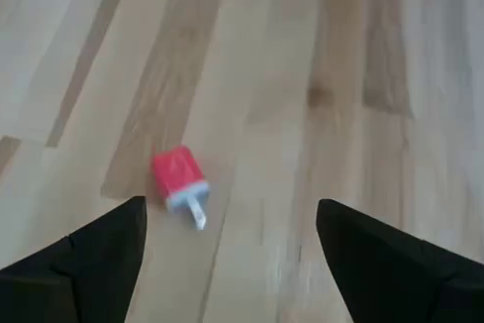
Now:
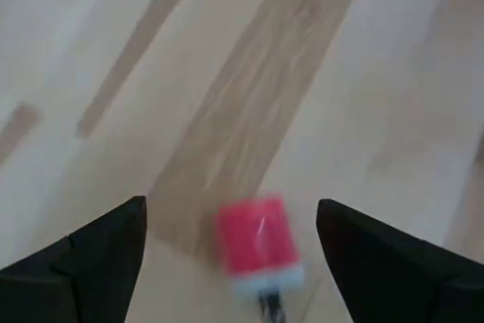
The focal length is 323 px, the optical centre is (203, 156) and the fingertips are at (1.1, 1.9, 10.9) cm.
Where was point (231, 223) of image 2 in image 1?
[159, 169]
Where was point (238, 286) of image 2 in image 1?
[170, 204]
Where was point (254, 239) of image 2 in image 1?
[174, 172]
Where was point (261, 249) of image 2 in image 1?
[179, 177]
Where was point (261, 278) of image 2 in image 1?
[181, 194]
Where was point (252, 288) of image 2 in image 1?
[178, 202]
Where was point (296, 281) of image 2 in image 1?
[204, 191]
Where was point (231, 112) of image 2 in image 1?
[152, 106]
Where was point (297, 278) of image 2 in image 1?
[205, 189]
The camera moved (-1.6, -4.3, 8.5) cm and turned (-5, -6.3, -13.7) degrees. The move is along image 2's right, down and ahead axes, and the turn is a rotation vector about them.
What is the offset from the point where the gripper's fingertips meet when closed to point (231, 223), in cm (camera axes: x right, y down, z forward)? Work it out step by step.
Same point in image 1: (159, 169)
Lens distortion: small
Corrected for the turn = (159, 169) rotated by (5, 6.3, 13.7) degrees = (196, 135)
Shift in y = 135 - 223 = -88 px
Pixels from centre = 135 - 156 = -21 px
Depth = (focal length · move down - pixels from centre · move ahead) / shift = (323 · (-4.3) - (-21) · 8.5) / (-88) = (-1388.9 - (-178.5)) / (-88) = -1210.4 / (-88) = 13.8 cm
Right of the camera = (x - centre x) · depth / focal length = (231 - 203) · 13.8 / 323 = 1.2 cm
Down from the camera = (y - centre y) · depth / focal length = (223 - 156) · 13.8 / 323 = 2.9 cm
From the fingertips = (right, down, depth) - fingertips = (1.2, 2.9, 13.8) - (1.1, 1.9, 10.9) = (0.1, 1.0, 2.9) cm
Would the fingertips close on that exact spot? no
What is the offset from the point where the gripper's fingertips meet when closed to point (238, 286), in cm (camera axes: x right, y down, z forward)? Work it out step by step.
Same point in image 1: (170, 204)
Lens distortion: small
Corrected for the turn = (170, 204) rotated by (5, 6.3, 13.7) degrees = (199, 171)
Shift in y = 171 - 286 = -115 px
Pixels from centre = 171 - 156 = 15 px
Depth = (focal length · move down - pixels from centre · move ahead) / shift = (323 · (-4.3) - 15 · 8.5) / (-115) = (-1388.9 - 127.5) / (-115) = -1516.4 / (-115) = 13.2 cm
Right of the camera = (x - centre x) · depth / focal length = (238 - 203) · 13.2 / 323 = 1.4 cm
Down from the camera = (y - centre y) · depth / focal length = (286 - 156) · 13.2 / 323 = 5.3 cm
From the fingertips = (right, down, depth) - fingertips = (1.4, 5.3, 13.2) - (1.1, 1.9, 10.9) = (0.3, 3.4, 2.3) cm
Would the fingertips close on that exact spot? no
